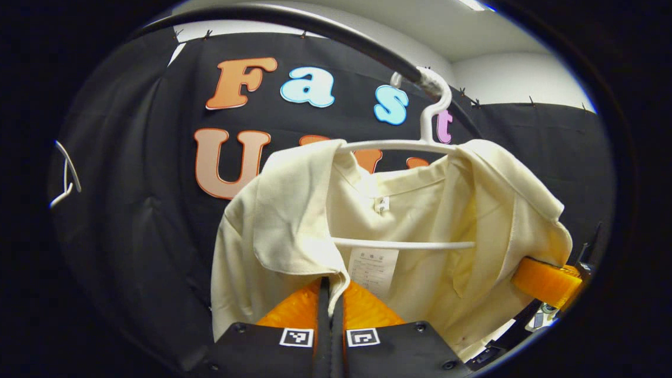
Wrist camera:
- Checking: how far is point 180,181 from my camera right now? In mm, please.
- 610 mm from the camera.
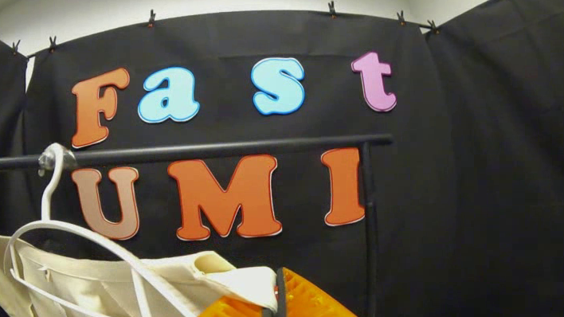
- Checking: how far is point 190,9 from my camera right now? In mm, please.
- 963 mm from the camera.
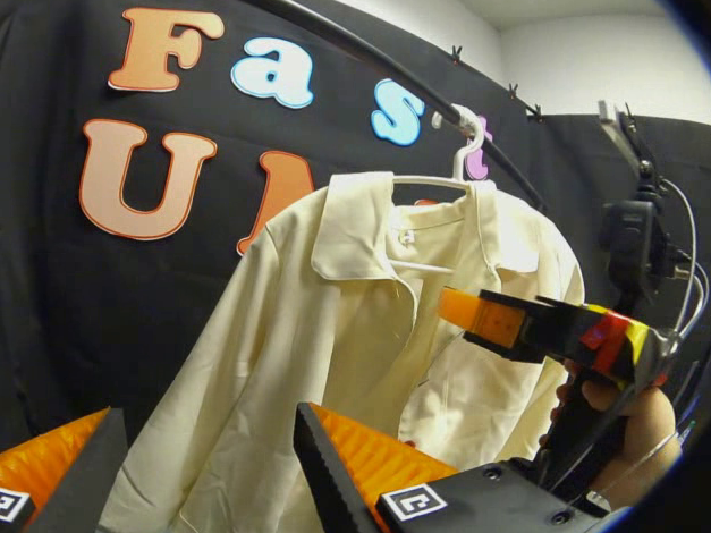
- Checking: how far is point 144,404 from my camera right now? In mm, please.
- 853 mm from the camera.
